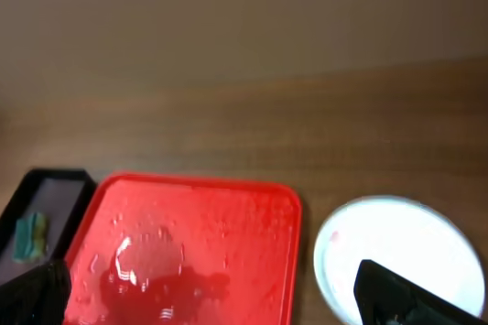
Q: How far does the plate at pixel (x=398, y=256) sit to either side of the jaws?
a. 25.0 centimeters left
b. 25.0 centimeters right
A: b
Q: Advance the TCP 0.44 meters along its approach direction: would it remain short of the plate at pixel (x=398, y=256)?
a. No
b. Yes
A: a
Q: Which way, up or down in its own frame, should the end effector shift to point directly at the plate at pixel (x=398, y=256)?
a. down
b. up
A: a
